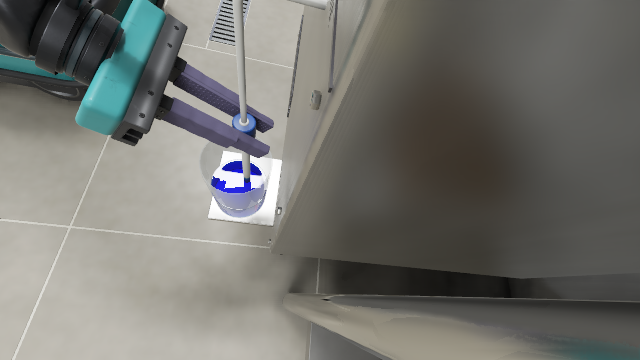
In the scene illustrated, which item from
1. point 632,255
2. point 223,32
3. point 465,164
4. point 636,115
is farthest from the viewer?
point 223,32

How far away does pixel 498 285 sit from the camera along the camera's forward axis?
2.715ft

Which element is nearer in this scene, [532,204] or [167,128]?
[532,204]

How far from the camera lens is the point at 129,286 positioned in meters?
0.624

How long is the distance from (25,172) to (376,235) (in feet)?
2.769

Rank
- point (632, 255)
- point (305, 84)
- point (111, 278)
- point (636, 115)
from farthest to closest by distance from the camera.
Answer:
point (111, 278) → point (632, 255) → point (305, 84) → point (636, 115)

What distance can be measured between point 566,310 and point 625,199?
0.187 metres

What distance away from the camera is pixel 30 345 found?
552mm

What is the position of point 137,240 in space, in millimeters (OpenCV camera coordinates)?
(-437, 145, 661)

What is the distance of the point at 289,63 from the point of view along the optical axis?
965 millimetres

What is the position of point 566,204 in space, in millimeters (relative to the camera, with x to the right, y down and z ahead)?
(182, 18, 204)

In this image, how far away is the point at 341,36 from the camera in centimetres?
11.2

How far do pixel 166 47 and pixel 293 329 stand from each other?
2.085 feet

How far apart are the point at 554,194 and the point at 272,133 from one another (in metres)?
0.744

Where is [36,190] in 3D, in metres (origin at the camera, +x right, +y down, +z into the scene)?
(-0.671, 0.025, 0.653)

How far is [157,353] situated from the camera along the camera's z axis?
591mm

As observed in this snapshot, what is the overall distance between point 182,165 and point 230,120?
0.633ft

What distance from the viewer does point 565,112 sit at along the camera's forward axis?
0.112 metres

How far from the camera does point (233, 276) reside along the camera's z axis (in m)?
0.678

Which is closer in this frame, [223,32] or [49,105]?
[49,105]

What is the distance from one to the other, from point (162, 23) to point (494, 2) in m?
0.299

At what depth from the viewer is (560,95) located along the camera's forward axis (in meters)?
0.103

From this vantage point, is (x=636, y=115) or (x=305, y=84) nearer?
(x=636, y=115)
